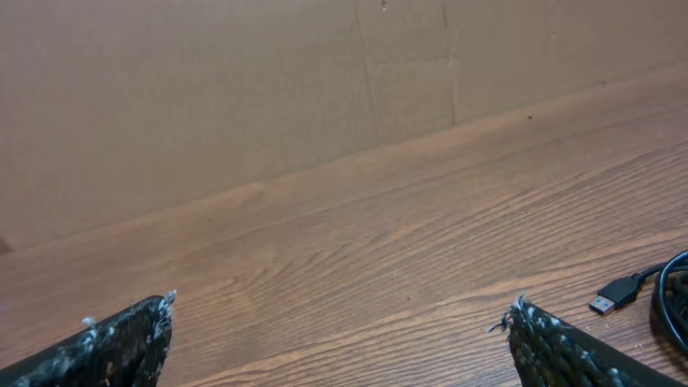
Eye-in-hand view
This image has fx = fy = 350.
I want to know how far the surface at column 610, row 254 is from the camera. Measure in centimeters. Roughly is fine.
I'd say 31 cm.
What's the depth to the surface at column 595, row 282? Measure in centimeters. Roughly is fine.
Close to 29 cm.
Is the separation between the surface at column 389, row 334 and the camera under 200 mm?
no
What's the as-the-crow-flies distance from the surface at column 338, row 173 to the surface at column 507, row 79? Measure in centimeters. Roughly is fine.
Estimated: 36 cm.
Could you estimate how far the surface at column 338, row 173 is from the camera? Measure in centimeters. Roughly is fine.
Roughly 58 cm from the viewpoint.
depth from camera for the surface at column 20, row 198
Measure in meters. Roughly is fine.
0.57 m, roughly.
